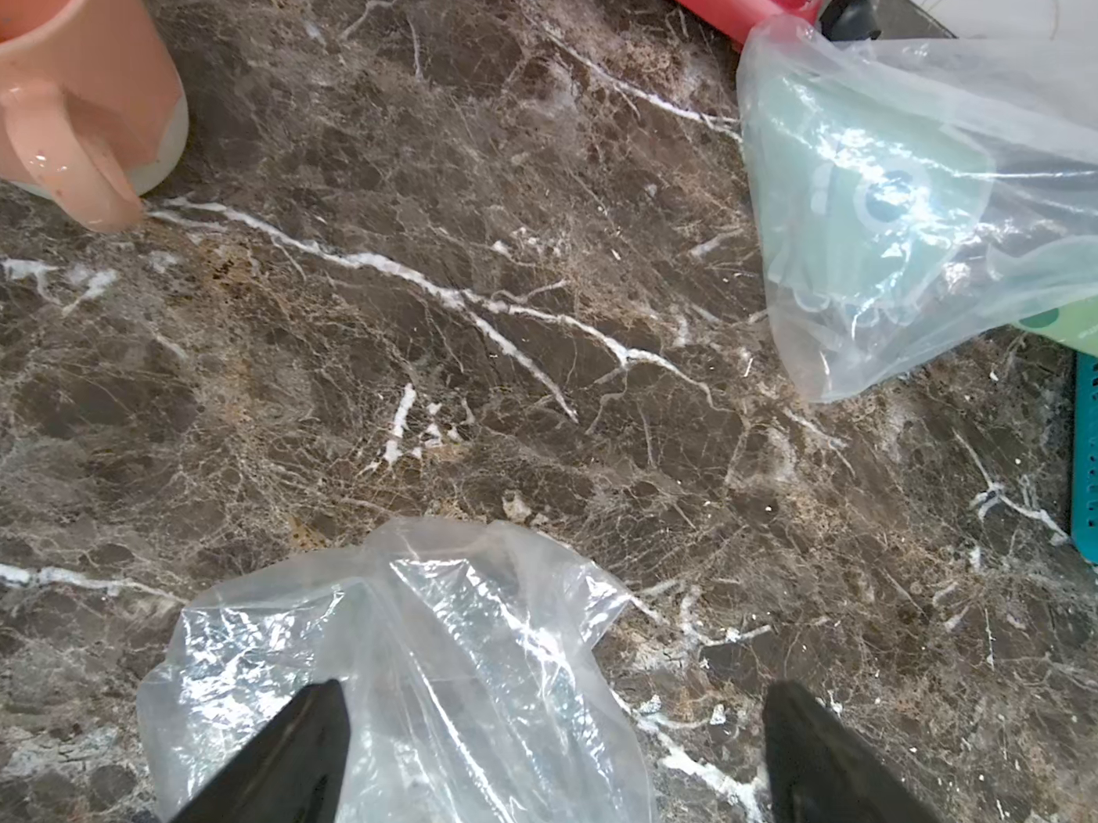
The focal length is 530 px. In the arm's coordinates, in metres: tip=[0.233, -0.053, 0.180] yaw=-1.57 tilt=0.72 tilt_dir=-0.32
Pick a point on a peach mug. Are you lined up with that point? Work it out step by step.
Peach mug: at (47, 107)
Going straight down, the gripper lands at: (457, 602)
Offset right in the picture ≈ -0.148 m
Offset up in the picture ≈ 0.161 m
Picture right, in the arm's axes = (cos(yaw), sin(yaw)) = (cos(-1.57), sin(-1.57)) = (0.001, -1.000)
Picture up, in the arm's axes = (-sin(yaw), cos(yaw)) = (1.000, 0.001)
Move = offset right * picture right + offset up * picture up = -0.148 * (0.001, -1.000) + 0.161 * (1.000, 0.001) = (0.161, 0.148) m
Target = tip + move = (0.233, -0.053) + (0.161, 0.148) = (0.394, 0.095) m
Length of the move = sqrt(0.161^2 + 0.148^2) = 0.219 m
Lined up (within 0.02 m)? 0.219 >= 0.02, so no
